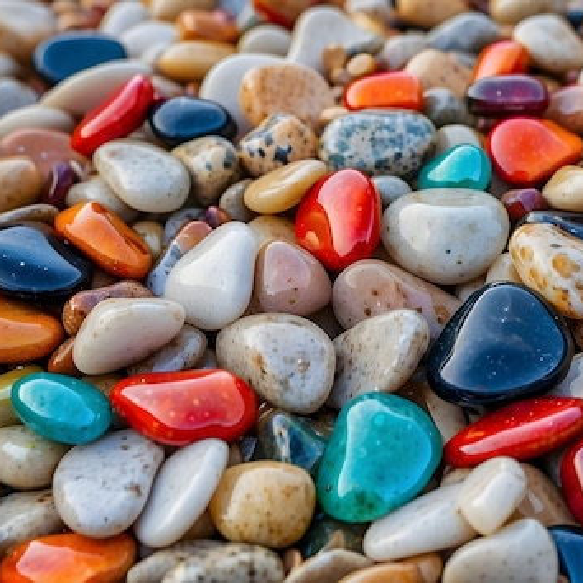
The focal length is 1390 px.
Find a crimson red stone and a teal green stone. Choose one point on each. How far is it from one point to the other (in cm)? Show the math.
Crimson red stone: at (521, 430), depth: about 26.1 cm
Teal green stone: at (376, 458), depth: about 26.0 cm
Difference across the image: about 2.8 cm
Depth difference = 26.1 - 26.0 = 0.1 cm
Distance = sqrt(difference across the image^2 + depth difference^2) = sqrt(2.8^2 + 0.1^2) = 2.8 cm
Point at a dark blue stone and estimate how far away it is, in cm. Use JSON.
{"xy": [499, 348], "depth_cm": 27.0}
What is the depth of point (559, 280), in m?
0.282
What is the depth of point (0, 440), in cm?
26.9
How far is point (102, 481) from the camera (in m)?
0.257
